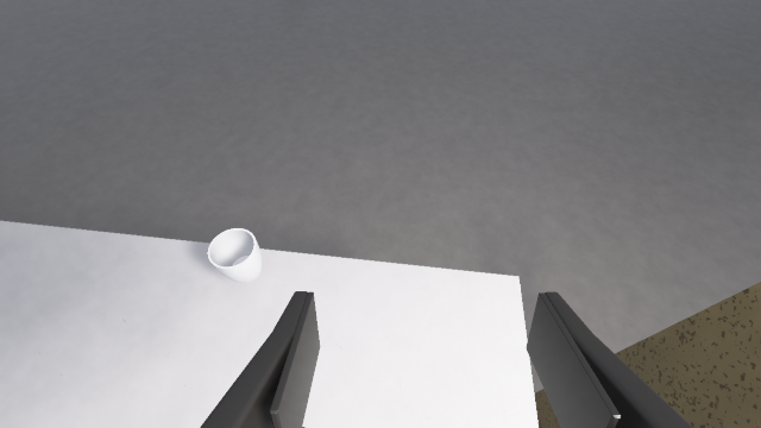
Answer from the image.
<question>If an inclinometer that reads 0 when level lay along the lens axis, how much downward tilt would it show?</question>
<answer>54°</answer>
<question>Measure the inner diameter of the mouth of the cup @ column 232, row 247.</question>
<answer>0.050 m</answer>
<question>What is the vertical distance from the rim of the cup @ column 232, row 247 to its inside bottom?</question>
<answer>0.051 m</answer>
